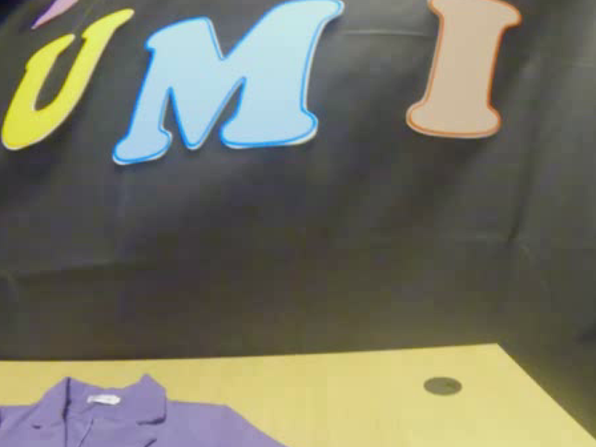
Q1. How far away from the viewer does the spot at x=311, y=394 sit?
A1. 51.7 cm

Q2. is the spot at x=595, y=405 nearer to camera compared to the spot at x=555, y=405
(Y/N)
A2. N

Q3. Estimate depth: the spot at x=355, y=431.
A3. 41.6 cm

Q4. Quick one: depth of the spot at x=245, y=108?
A4. 62.6 cm

Q5. what is distance of the spot at x=472, y=206 to the camera
A5. 62.2 cm

Q6. Let me know the depth of the spot at x=524, y=367.
A6. 60.3 cm

Q7. Distance from the spot at x=245, y=108 to the spot at x=311, y=394?
A7. 46.1 cm

